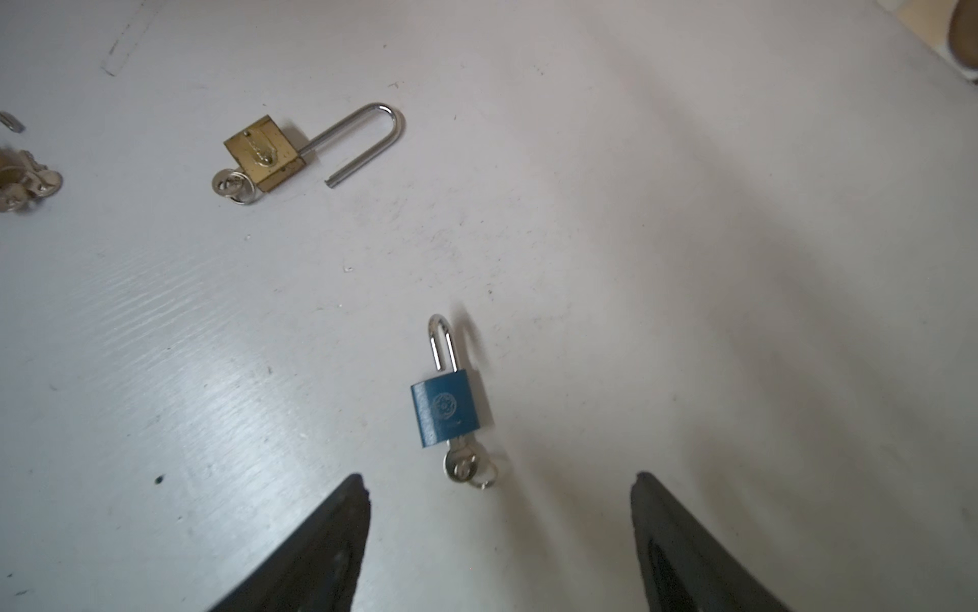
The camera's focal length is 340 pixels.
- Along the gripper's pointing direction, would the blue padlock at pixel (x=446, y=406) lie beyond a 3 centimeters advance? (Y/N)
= Y
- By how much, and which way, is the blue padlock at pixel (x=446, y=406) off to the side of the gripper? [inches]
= left 0.9
